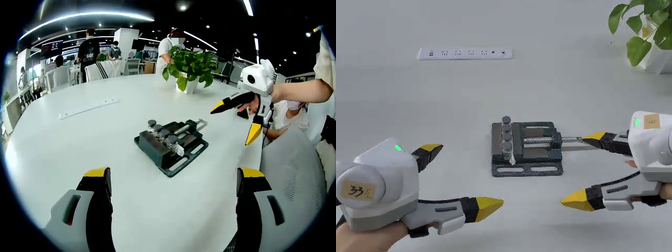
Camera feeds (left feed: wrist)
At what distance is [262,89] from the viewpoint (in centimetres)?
18.0

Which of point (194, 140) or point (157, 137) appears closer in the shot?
point (157, 137)

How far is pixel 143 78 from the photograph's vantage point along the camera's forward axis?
0.969 metres

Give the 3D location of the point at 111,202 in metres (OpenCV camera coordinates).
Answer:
(-0.101, 0.136, 0.128)

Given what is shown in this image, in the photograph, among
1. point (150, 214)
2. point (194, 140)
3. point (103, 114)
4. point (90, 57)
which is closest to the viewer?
point (150, 214)

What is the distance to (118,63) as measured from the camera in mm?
927

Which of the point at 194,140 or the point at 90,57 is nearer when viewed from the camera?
the point at 194,140

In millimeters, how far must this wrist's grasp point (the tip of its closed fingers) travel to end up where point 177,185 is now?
91

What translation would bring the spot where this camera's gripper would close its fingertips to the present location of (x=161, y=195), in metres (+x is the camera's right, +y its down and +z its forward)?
(-0.021, 0.071, 0.045)

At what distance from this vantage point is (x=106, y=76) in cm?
86.4

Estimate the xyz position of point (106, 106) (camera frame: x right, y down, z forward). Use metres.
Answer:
(-0.277, -0.065, 0.408)

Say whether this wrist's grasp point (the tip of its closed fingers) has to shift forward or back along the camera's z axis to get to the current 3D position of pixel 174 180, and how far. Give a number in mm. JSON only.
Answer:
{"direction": "forward", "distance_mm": 78}

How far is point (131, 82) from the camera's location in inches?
30.61

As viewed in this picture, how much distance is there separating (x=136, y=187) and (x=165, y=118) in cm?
26.0

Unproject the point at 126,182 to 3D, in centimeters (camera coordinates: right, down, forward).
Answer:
(-8.4, 11.2, 17.0)

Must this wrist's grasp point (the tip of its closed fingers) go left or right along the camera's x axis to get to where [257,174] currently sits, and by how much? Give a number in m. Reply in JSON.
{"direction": "right", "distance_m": 0.079}

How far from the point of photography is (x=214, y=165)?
23.4 centimetres

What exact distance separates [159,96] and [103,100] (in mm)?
286

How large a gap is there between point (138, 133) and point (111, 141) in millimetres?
82

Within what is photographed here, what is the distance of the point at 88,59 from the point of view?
1.360m

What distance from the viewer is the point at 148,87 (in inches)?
27.80

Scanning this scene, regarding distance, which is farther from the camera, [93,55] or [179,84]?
[93,55]

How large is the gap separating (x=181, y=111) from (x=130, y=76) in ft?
2.672

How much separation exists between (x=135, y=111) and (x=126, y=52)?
507.0 centimetres

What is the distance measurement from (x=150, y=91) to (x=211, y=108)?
0.356 metres

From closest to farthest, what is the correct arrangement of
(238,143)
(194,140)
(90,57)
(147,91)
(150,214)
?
(150,214) < (194,140) < (238,143) < (147,91) < (90,57)

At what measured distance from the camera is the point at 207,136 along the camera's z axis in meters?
0.330
